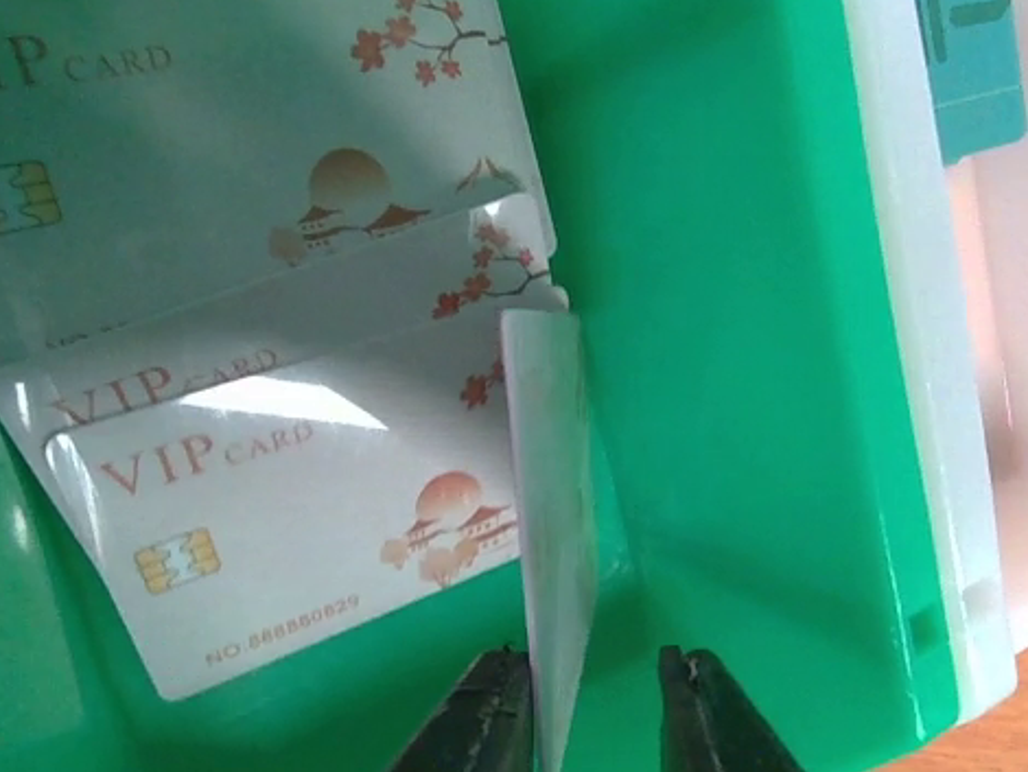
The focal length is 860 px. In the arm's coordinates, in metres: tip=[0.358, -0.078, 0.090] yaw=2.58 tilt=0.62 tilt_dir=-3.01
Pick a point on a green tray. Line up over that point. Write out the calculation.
Green tray: at (674, 7)
Going straight down, the gripper lands at: (417, 552)
Error right in the picture ≈ 0.022 m
Error up in the picture ≈ 0.086 m
Picture right, in the arm's axes = (cos(yaw), sin(yaw)) = (cos(2.58), sin(2.58)) = (-0.846, 0.533)
Picture up, in the arm's axes = (-sin(yaw), cos(yaw)) = (-0.533, -0.846)
Move = error right × picture right + error up × picture up = 0.022 × (-0.846, 0.533) + 0.086 × (-0.533, -0.846) = (-0.064, -0.061) m
New position = tip + move = (0.358, -0.078) + (-0.064, -0.061) = (0.294, -0.139) m
Distance to move = √((-0.064)² + (-0.061)²) = 0.088 m
Lined up already (within 0.02 m)? 0.088 ≥ 0.02, so no
